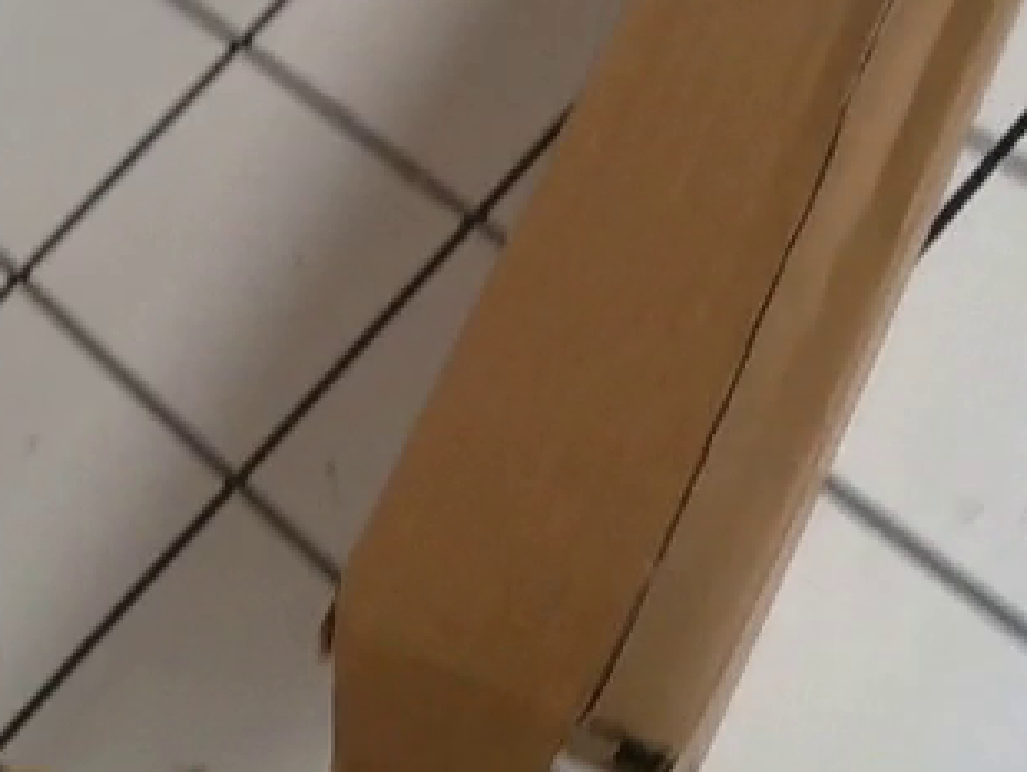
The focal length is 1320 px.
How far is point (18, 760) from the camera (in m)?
0.349
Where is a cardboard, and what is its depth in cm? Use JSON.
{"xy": [571, 554], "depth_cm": 16.7}
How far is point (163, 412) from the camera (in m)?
0.373
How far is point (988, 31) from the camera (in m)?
0.193
